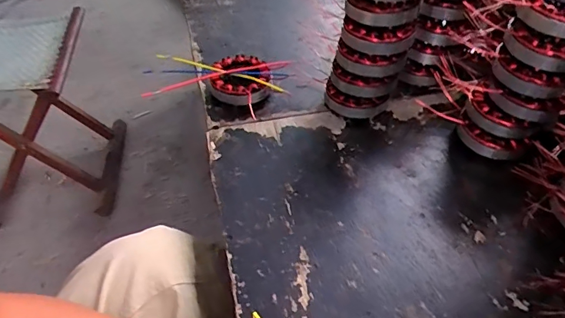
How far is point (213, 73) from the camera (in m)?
0.612
